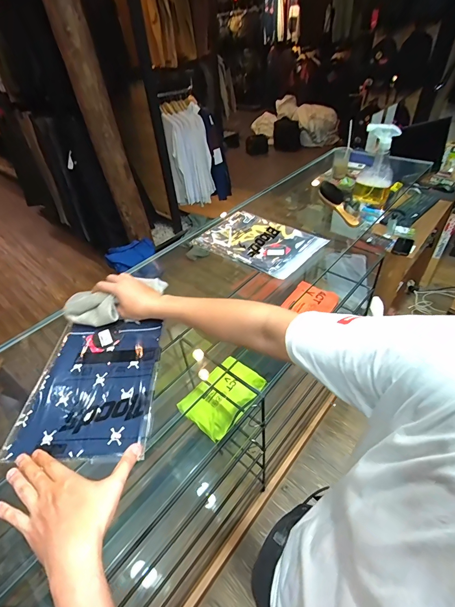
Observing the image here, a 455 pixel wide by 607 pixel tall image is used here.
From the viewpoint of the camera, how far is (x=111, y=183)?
2.39 metres

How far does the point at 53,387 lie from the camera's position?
1.732 feet

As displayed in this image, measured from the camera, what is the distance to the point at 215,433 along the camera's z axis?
1.05 metres

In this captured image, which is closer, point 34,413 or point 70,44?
point 34,413

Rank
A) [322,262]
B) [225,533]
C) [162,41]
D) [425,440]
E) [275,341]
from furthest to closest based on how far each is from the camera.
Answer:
[162,41]
[322,262]
[225,533]
[275,341]
[425,440]

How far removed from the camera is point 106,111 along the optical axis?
2014 mm

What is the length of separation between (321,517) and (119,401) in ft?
1.12

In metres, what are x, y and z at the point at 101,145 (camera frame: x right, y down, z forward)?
(-0.905, -1.134, 2.195)

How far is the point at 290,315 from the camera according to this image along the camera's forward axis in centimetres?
44.6

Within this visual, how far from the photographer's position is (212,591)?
1174 millimetres

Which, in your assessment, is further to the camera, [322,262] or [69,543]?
[322,262]

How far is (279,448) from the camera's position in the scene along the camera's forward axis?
4.343 ft

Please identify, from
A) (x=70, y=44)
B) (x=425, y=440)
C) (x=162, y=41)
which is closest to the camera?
(x=425, y=440)

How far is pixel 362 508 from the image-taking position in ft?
0.93

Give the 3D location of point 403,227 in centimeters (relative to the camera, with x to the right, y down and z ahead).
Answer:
(86.3, -37.1, 149.5)

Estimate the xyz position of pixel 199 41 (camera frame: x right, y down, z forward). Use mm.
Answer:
(-201, -1894, 2206)

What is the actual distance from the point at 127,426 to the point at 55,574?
181 mm

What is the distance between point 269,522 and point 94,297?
4.175 feet

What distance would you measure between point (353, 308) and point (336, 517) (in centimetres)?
140.4

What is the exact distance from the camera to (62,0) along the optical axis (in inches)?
65.54

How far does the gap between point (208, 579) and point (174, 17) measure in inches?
118.11

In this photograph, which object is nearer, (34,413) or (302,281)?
(34,413)

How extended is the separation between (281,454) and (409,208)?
1350 millimetres
